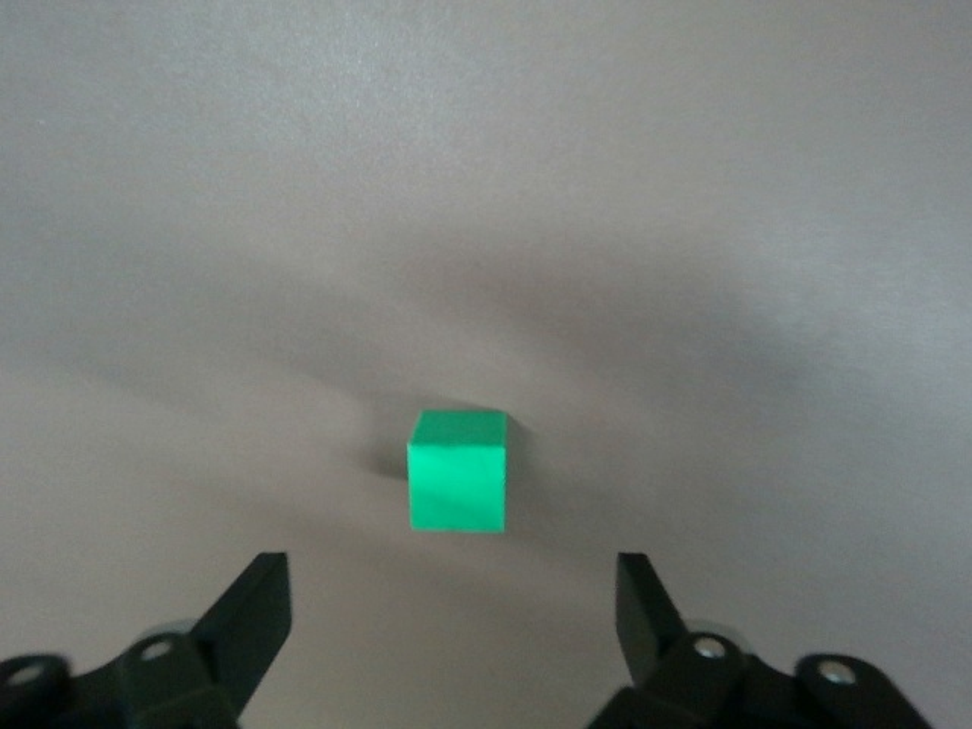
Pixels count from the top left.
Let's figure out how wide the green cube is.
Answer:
1.3 inches.
